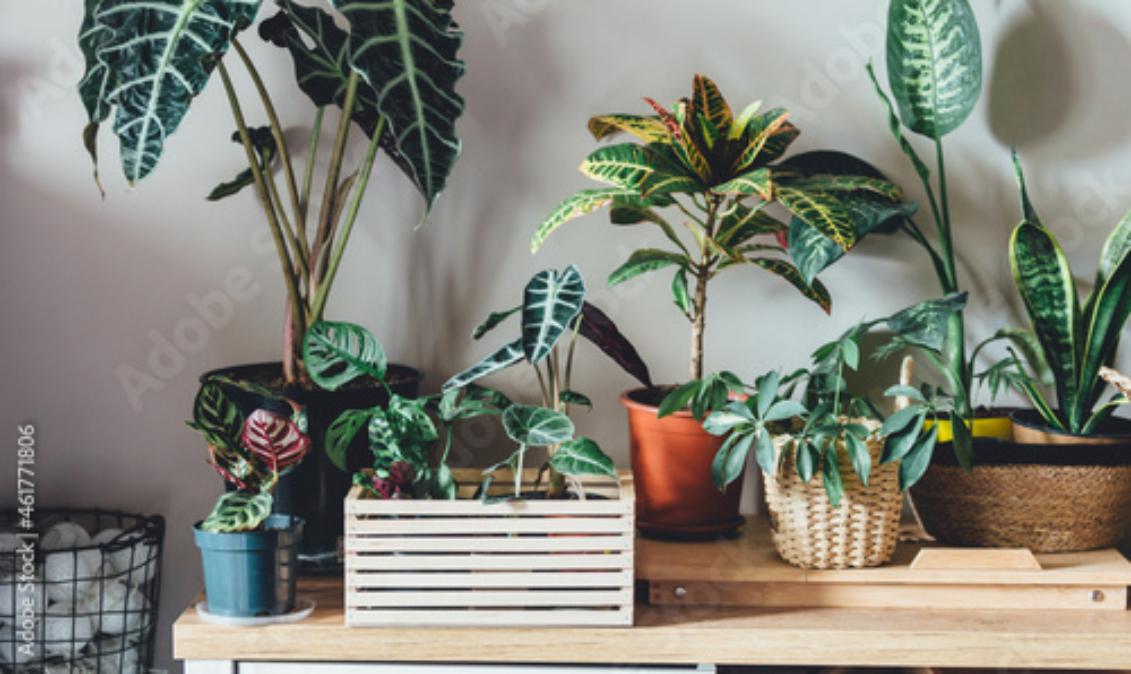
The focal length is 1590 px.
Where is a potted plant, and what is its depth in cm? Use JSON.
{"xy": [704, 247], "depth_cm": 185.7}
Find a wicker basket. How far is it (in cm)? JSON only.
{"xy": [829, 523], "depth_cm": 172.7}
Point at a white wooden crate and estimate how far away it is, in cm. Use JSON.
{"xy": [491, 559], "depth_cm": 165.8}
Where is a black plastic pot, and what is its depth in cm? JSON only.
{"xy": [317, 469], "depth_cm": 177.8}
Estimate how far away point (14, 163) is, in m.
1.978
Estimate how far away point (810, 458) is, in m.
1.687
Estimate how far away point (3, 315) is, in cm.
199.8
